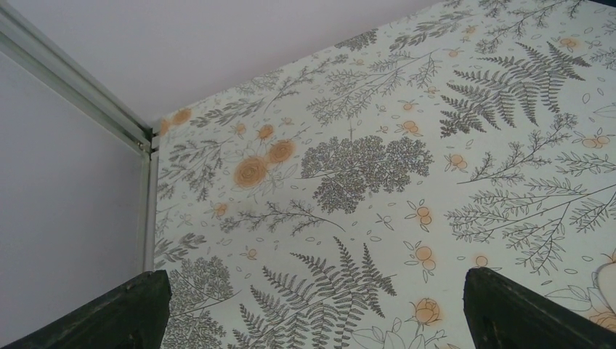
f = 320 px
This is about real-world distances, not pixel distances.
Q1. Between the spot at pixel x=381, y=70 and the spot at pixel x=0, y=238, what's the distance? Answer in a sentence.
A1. I get 402 mm.

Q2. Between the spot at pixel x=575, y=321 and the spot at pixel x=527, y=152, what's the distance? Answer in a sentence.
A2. I get 259 mm.

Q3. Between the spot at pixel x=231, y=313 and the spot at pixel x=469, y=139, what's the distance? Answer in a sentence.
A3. I get 271 mm.

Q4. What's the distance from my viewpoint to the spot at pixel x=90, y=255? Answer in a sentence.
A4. Its depth is about 336 mm.

